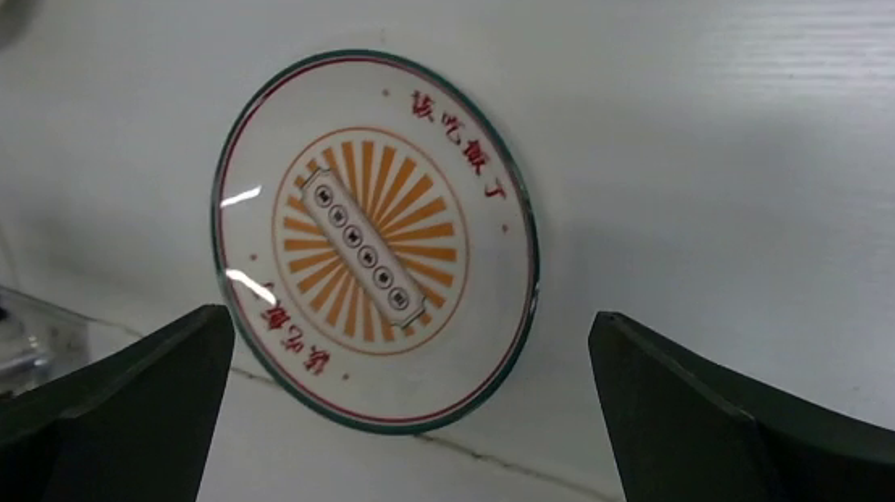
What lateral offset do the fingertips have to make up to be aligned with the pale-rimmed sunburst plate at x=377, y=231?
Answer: Left: 1.8 centimetres.
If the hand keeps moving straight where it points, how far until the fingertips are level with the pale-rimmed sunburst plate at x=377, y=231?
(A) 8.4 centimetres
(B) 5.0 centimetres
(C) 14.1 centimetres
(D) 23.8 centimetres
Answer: (C)
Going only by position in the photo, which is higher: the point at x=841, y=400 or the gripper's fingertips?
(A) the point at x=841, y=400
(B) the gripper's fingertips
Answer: (B)
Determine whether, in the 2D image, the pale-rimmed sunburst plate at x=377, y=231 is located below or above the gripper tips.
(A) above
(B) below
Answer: (A)
